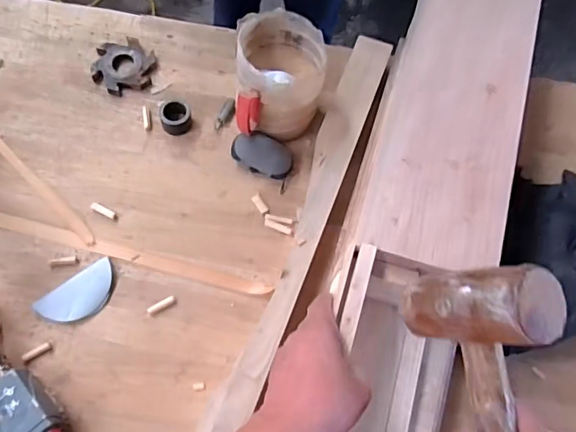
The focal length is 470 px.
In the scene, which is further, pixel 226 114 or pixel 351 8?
pixel 351 8

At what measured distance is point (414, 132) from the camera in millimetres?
528

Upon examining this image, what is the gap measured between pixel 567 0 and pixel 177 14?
4.290 feet

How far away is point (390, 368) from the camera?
0.53m

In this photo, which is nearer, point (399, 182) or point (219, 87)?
point (399, 182)

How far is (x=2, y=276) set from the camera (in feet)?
1.94

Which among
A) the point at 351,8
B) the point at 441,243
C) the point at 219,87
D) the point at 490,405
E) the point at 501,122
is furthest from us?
the point at 351,8

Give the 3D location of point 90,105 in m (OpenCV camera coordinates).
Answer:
(-0.315, -0.174, 0.716)

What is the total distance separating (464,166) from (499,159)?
1.43 inches

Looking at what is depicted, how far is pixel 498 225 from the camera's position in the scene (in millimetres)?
497

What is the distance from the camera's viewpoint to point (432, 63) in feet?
1.88

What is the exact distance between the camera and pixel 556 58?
1.74 m

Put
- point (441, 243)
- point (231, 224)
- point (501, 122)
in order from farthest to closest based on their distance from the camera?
point (231, 224)
point (501, 122)
point (441, 243)

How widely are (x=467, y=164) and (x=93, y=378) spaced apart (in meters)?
0.50

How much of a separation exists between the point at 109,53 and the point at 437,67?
49.4cm

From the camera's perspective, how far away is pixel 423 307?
39.2cm

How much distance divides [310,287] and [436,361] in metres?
0.17

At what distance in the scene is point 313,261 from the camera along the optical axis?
615 mm

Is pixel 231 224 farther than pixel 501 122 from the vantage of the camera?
Yes

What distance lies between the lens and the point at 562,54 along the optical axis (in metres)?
1.74

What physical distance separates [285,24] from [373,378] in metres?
0.46

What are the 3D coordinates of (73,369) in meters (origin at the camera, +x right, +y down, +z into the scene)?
(-0.278, 0.200, 0.557)

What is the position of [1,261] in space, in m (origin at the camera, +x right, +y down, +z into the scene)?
(-0.403, 0.064, 0.601)
